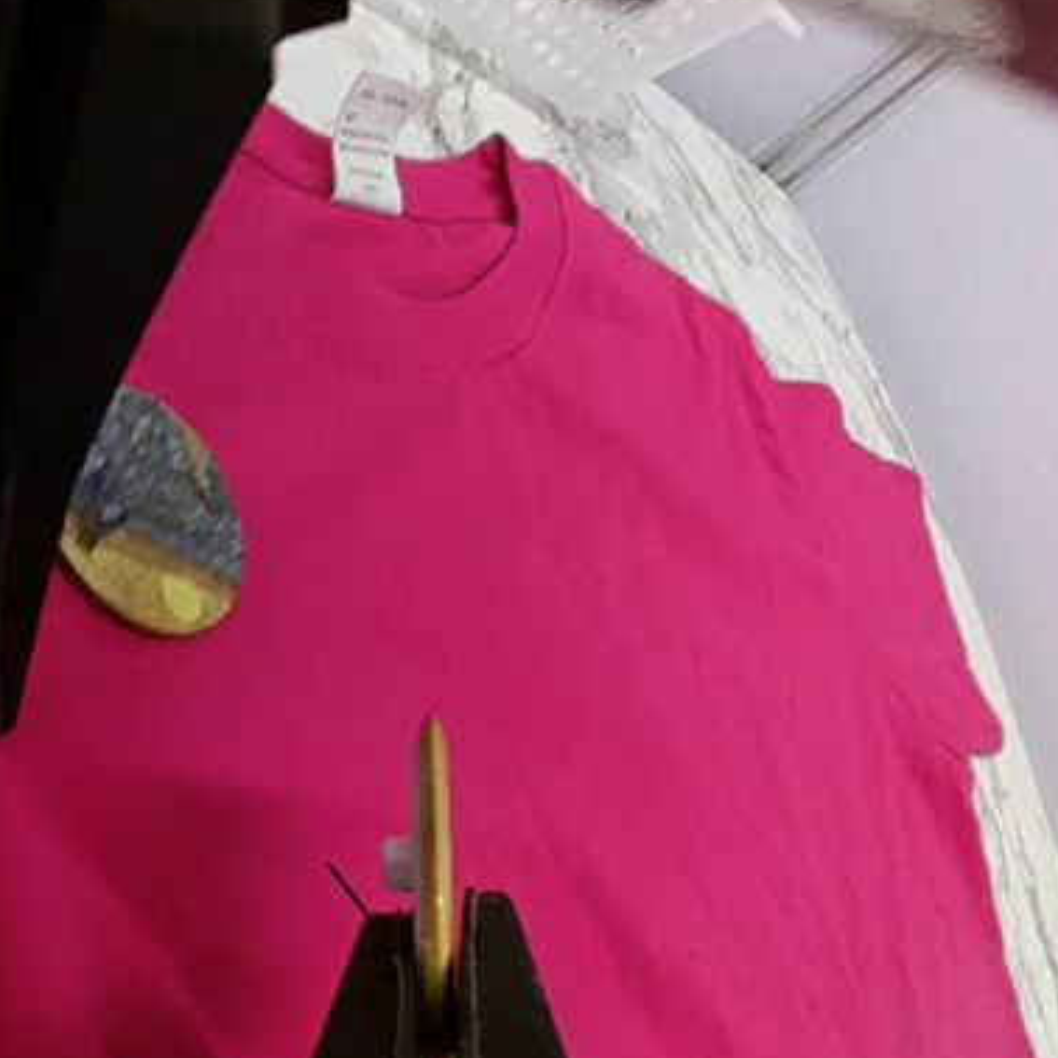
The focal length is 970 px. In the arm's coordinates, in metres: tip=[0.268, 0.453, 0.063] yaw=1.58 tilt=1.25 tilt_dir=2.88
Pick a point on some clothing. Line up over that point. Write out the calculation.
Clothing: pixel (547, 522)
Spot straight below the gripper: (202, 999)
Gap right in the picture ~ 0.081 m
Gap up in the picture ~ 0.121 m
Picture right, in the arm's axes = (cos(yaw), sin(yaw)) = (cos(1.58), sin(1.58)) = (-0.009, 1.000)
Picture up, in the arm's axes = (-sin(yaw), cos(yaw)) = (-1.000, -0.009)
Move = gap right * picture right + gap up * picture up = 0.081 * (-0.009, 1.000) + 0.121 * (-1.000, -0.009) = (-0.122, 0.080) m
Goal = tip + move = (0.268, 0.453) + (-0.122, 0.080) = (0.146, 0.533) m
Length of the move = sqrt((-0.122)**2 + 0.080**2) = 0.146 m
Lined up before moving (within 0.02 m)? 0.146 >= 0.02, so no
